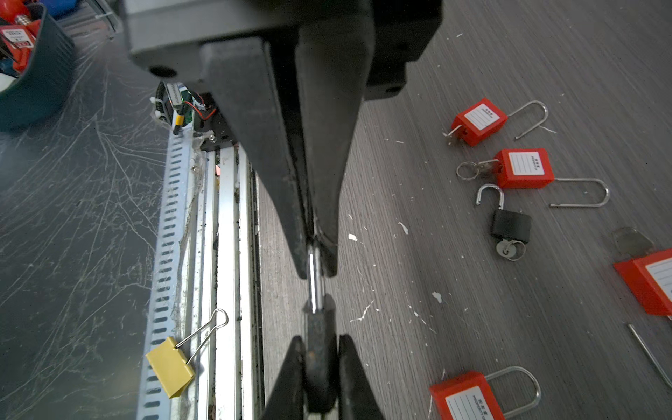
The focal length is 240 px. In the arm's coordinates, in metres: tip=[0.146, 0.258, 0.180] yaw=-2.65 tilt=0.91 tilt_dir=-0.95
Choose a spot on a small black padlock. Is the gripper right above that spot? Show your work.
Small black padlock: at (320, 358)
Going straight down, the gripper lands at: (318, 346)
Offset right in the picture ~ 0.004 m
Offset up in the picture ~ -0.002 m
Picture right, in the arm's axes = (cos(yaw), sin(yaw)) = (cos(-2.65), sin(-2.65)) = (-0.882, -0.472)
Picture up, in the arm's axes = (-sin(yaw), cos(yaw)) = (0.472, -0.882)
Move = offset right * picture right + offset up * picture up = 0.004 * (-0.882, -0.472) + (-0.002) * (0.472, -0.882) = (-0.004, 0.000) m
Goal = tip + move = (0.146, 0.258) + (-0.004, 0.000) = (0.142, 0.258) m
Length of the move = sqrt((-0.004)**2 + 0.000**2) = 0.004 m
Lined up (within 0.02 m)? 0.004 < 0.02, so yes
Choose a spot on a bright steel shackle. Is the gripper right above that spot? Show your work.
Bright steel shackle: at (314, 281)
Going straight down, the gripper lands at: (318, 346)
Offset right in the picture ~ 0.001 m
Offset up in the picture ~ 0.021 m
Picture right, in the arm's axes = (cos(yaw), sin(yaw)) = (cos(-2.65), sin(-2.65)) = (-0.882, -0.472)
Picture up, in the arm's axes = (-sin(yaw), cos(yaw)) = (0.472, -0.882)
Move = offset right * picture right + offset up * picture up = 0.001 * (-0.882, -0.472) + 0.021 * (0.472, -0.882) = (0.009, -0.019) m
Goal = tip + move = (0.146, 0.258) + (0.009, -0.019) = (0.155, 0.239) m
Length of the move = sqrt(0.009**2 + (-0.019)**2) = 0.021 m
Lined up (within 0.02 m)? 0.021 >= 0.02, so no
